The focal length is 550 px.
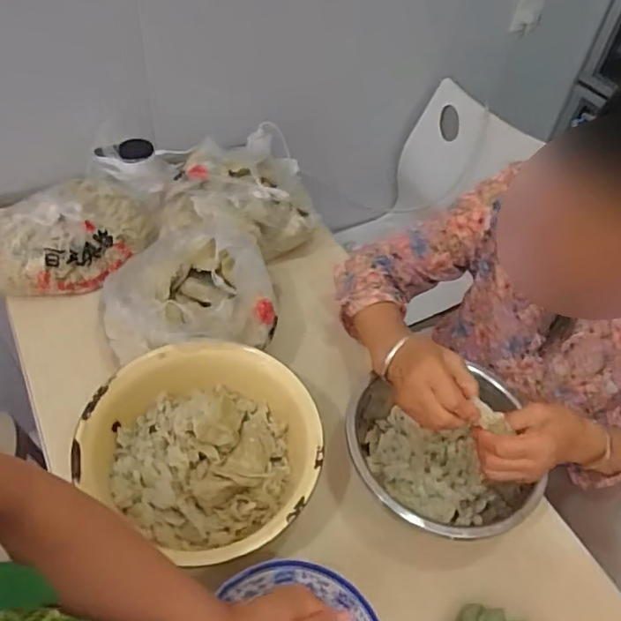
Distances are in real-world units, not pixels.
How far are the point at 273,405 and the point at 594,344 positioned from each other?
48.8 cm

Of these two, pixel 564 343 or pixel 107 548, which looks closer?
pixel 107 548

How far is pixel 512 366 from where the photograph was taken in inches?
36.64

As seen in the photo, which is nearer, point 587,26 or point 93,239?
point 93,239

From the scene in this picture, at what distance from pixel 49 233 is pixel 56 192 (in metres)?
0.14

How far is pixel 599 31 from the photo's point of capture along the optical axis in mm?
1534

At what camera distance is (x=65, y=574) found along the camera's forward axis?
14.95 inches

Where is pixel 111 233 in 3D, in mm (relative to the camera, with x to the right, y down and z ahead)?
(-311, -121, 866)

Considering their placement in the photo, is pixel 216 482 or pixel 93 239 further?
pixel 93 239

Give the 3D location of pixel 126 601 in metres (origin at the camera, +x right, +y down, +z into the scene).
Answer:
(-0.134, 0.212, 0.403)

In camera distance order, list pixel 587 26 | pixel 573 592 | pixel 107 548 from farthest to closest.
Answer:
pixel 587 26
pixel 573 592
pixel 107 548

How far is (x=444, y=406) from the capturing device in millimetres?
584

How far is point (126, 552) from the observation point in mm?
399

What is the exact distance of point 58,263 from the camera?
0.82 m

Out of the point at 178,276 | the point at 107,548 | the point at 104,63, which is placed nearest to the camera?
the point at 107,548

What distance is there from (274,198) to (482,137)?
800 millimetres

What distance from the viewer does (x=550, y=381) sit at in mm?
906

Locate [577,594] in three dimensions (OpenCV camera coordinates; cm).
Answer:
(30.1, 32.1, 62.5)

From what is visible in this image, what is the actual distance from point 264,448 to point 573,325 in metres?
0.48

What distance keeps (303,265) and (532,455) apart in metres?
0.48

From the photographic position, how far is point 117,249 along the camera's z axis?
87.2 cm

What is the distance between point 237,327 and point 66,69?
72.4cm

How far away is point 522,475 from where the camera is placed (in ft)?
1.97
